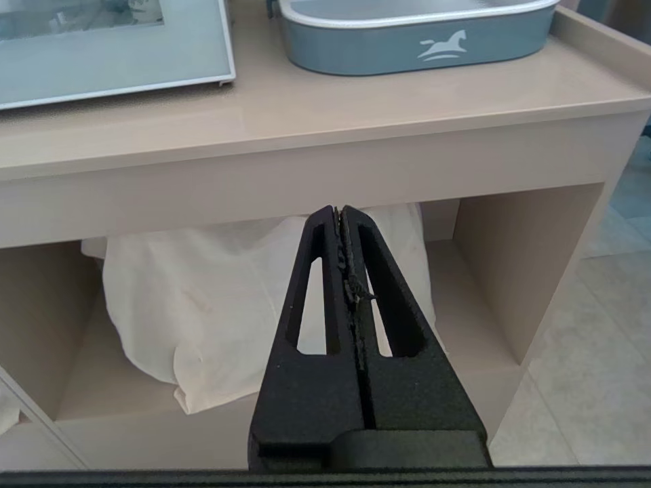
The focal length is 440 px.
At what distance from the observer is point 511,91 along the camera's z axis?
46.8cm

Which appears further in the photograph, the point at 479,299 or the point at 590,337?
the point at 590,337

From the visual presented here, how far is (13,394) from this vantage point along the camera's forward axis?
2.125 feet

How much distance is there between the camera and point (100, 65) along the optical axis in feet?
1.481

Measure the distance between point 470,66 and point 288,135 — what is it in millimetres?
254

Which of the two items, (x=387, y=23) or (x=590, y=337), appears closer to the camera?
(x=387, y=23)

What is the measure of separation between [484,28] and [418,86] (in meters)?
0.101

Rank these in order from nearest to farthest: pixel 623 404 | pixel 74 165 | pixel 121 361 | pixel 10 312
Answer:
pixel 74 165, pixel 10 312, pixel 121 361, pixel 623 404

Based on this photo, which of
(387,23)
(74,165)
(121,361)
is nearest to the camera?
(74,165)

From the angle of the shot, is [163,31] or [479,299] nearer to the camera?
[163,31]

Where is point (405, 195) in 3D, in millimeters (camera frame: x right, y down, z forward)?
(87, -54, 493)

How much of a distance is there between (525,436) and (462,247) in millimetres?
519

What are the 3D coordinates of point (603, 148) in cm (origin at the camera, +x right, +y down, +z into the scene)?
(29.9, -10.3, 48.9)

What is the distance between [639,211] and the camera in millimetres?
1643

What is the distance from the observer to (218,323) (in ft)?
2.320

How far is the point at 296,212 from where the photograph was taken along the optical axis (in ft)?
1.606

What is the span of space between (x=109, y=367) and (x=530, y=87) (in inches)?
31.28

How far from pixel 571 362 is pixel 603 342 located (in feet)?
0.424

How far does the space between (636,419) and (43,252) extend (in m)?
1.390

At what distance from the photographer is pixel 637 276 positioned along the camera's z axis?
1.438 metres

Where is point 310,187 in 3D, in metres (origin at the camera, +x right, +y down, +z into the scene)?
(-0.017, -0.060, 0.465)

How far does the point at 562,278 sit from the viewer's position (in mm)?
628

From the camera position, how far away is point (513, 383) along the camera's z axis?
81.6cm
